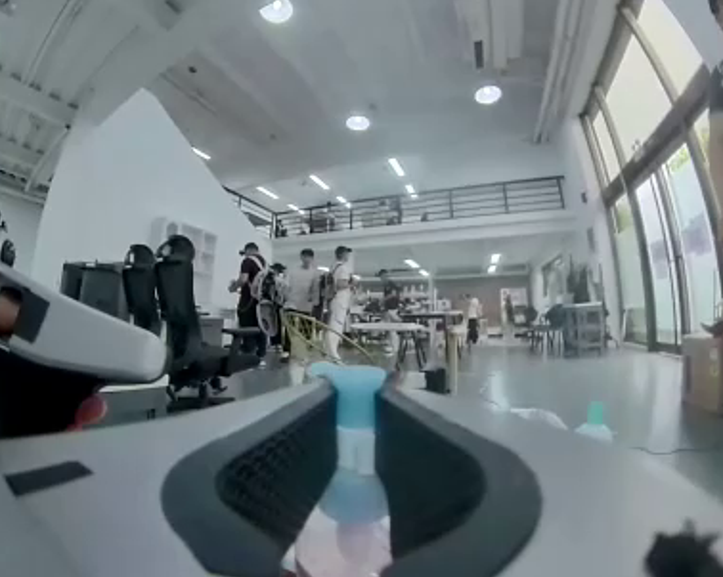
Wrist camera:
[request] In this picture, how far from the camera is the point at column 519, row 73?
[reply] 13.5 feet
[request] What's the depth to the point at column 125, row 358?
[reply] 0.4 feet
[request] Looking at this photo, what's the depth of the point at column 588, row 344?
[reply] 11.7 feet
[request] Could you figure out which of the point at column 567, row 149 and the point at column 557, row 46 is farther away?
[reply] the point at column 567, row 149
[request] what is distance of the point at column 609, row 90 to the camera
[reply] 10.0 feet
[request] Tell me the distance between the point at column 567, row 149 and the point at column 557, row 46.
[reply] 7.4 feet
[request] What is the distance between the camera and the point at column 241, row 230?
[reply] 16.0 feet
